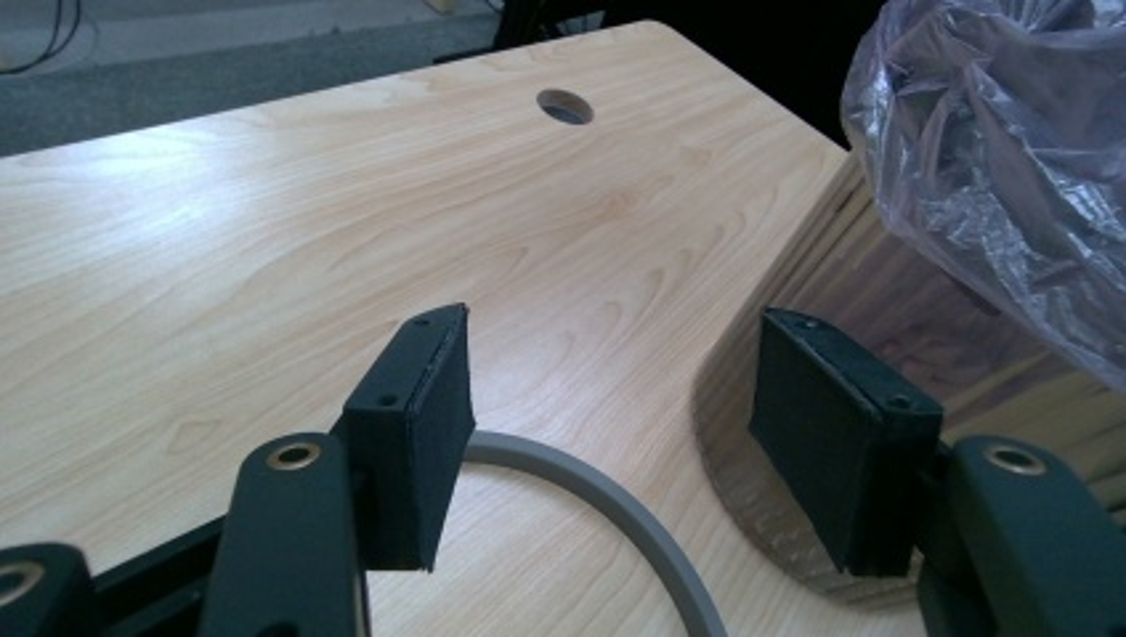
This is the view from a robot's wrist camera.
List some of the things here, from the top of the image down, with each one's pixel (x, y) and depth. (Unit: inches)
clear plastic bag: [989, 136]; 6.6 in
wooden trash bin: [986, 370]; 7.0 in
gray curved strip: [484, 447]; 9.9 in

